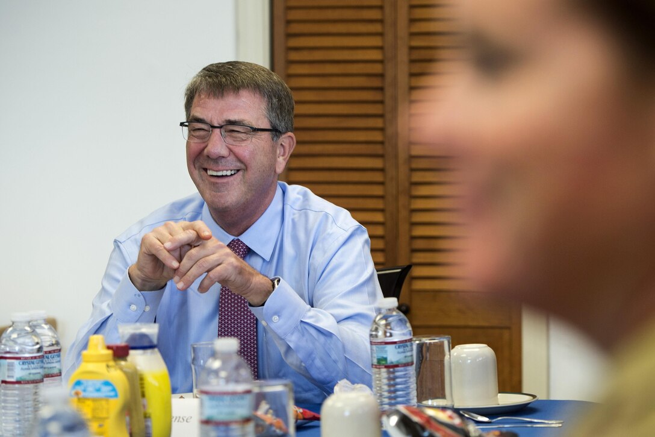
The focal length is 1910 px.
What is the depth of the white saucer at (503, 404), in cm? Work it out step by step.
Opposite edges: (455, 409), (537, 396)
Physical span ≈ 12.0 cm
Span in the image = √((537 − 455)² + (409 − 396)²) = 83 px
Distance = focal length × physical span ÷ span in the image = 1910 × 12.0 ÷ 83 = 276.1 cm
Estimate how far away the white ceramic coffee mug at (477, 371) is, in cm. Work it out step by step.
Opposite edges: (474, 343), (474, 407)
Physical span ≈ 9.4 cm
Span in the image = 407 − 343 = 64 px
Distance = focal length × physical span ÷ span in the image = 1910 × 9.4 ÷ 64 = 280.5 cm
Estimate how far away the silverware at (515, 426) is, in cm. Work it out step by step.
Opposite edges: (479, 426), (562, 424)
Physical span ≈ 11.7 cm
Span in the image = √((562 − 479)² + (426 − 424)²) = 83 px
Distance = focal length × physical span ÷ span in the image = 1910 × 11.7 ÷ 83 = 269.2 cm
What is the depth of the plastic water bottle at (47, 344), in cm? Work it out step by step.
Opposite edges: (40, 310), (57, 385)
Physical span ≈ 11.0 cm
Span in the image = √((57 − 40)² + (385 − 310)²) = 77 px
Distance = focal length × physical span ÷ span in the image = 1910 × 11.0 ÷ 77 = 272.9 cm
